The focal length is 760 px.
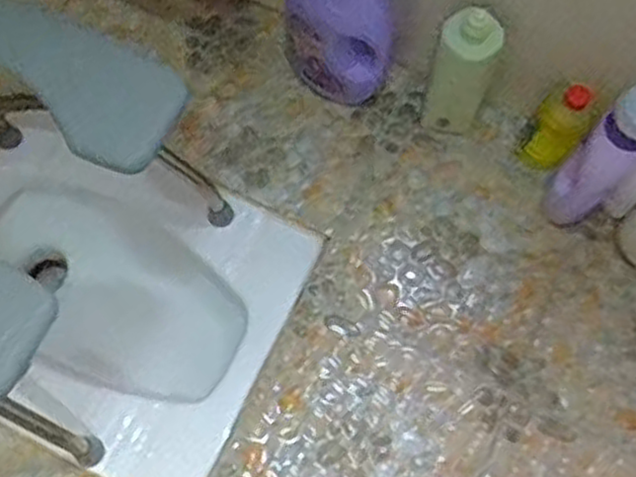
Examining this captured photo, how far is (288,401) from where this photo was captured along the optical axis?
40.26 inches

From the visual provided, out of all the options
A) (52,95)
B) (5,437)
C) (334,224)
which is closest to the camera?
(52,95)

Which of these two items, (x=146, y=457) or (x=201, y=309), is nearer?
(x=146, y=457)

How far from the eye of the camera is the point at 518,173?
109.3cm

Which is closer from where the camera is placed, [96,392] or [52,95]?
[52,95]

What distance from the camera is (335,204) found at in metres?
1.11

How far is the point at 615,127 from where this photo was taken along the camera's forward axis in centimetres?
92.7

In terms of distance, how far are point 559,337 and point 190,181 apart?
0.55 m

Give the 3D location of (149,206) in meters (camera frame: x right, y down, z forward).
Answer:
(-0.247, -0.047, 1.099)

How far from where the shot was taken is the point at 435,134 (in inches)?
43.35

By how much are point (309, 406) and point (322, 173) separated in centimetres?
33.2

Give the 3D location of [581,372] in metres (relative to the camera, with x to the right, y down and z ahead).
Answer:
(0.351, 0.179, 1.061)

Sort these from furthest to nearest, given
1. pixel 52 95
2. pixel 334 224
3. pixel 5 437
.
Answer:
pixel 334 224 → pixel 5 437 → pixel 52 95

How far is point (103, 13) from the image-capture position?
1.11 meters

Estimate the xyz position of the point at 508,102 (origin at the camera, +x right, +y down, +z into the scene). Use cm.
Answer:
(27.4, -19.9, 112.5)

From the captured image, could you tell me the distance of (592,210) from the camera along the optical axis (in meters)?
1.08

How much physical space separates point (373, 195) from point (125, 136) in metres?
0.50

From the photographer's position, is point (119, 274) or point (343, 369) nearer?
point (343, 369)

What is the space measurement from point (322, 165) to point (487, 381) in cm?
37.8

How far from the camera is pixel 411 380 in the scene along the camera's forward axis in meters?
1.05

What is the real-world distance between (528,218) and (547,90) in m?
0.18

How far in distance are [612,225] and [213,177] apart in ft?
1.84

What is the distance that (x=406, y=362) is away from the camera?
1058mm
